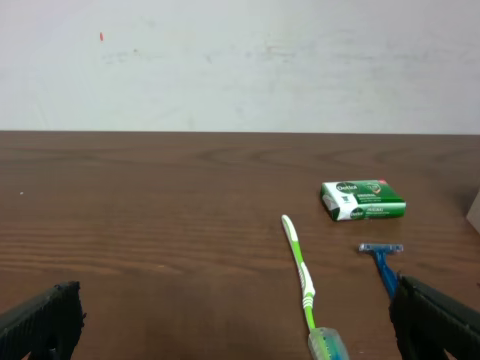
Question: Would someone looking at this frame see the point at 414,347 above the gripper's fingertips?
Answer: No.

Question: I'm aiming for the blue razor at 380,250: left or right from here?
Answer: Right.

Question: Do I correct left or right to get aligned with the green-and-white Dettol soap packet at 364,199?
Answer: Right.

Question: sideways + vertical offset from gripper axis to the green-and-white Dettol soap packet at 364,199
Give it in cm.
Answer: 15.9 centimetres to the right / 11.8 centimetres down.

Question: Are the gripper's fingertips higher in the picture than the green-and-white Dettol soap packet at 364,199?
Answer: No.

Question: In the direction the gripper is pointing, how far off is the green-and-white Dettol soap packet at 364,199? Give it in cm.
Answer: Approx. 26.6 centimetres.

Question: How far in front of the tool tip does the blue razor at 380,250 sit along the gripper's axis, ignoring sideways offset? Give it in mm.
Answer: Approx. 202 millimetres.

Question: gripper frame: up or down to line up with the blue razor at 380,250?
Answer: Down.

